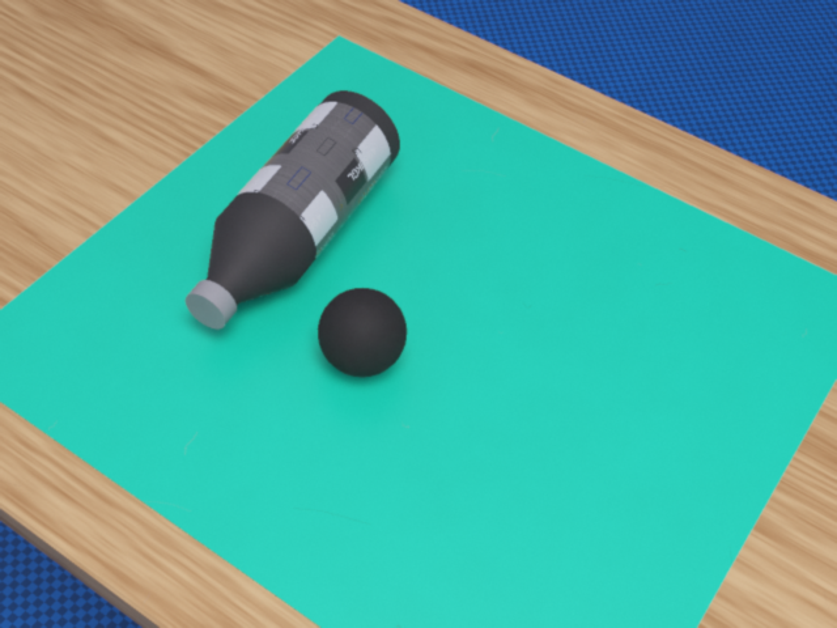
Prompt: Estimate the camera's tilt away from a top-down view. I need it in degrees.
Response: 39

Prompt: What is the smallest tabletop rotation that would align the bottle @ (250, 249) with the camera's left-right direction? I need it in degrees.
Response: 62

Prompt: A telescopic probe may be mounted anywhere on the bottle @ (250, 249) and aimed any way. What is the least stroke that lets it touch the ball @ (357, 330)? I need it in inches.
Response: 1.3

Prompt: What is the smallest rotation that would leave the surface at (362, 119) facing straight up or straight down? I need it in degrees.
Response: 24

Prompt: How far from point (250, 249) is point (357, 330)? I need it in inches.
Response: 3.6

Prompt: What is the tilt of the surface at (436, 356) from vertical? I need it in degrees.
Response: 90

